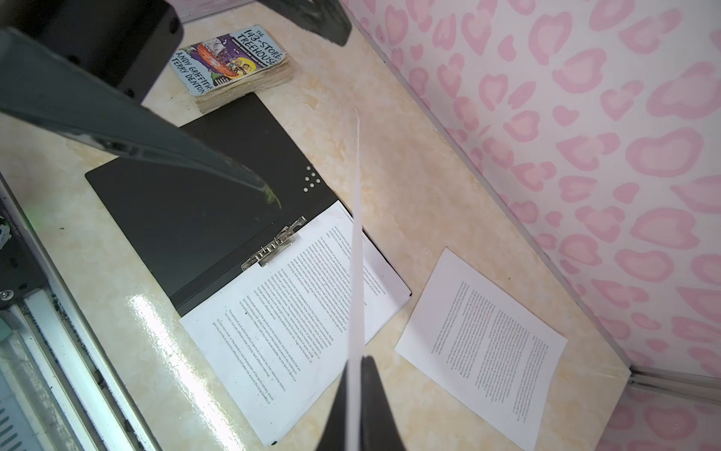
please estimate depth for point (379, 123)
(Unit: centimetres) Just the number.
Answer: 56.1
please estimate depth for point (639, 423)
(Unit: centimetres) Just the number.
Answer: 50.6
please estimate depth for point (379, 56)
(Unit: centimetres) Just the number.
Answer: 61.8
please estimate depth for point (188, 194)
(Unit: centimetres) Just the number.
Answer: 42.4
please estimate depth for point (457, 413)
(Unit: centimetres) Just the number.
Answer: 43.0
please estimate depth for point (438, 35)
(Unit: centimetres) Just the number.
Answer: 51.8
